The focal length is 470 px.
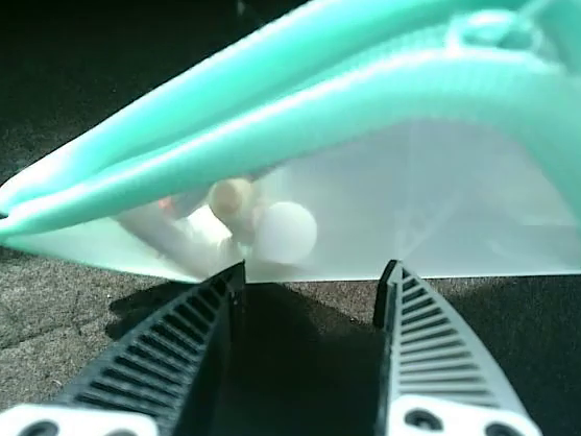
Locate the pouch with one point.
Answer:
(428, 198)

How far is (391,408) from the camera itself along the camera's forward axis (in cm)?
7.8

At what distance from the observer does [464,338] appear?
0.098 meters

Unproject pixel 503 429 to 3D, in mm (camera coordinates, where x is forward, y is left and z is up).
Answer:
(77, -35, -34)

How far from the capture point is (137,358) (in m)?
0.093

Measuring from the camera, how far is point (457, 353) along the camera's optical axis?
0.093 metres

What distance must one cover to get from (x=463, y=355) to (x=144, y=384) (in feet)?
0.203

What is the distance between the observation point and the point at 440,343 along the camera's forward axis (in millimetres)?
96

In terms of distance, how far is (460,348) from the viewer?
94 millimetres

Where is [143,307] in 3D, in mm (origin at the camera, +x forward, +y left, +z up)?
(261, 81, -49)

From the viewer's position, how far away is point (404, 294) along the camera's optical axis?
116 millimetres

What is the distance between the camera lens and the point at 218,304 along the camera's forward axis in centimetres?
11.7
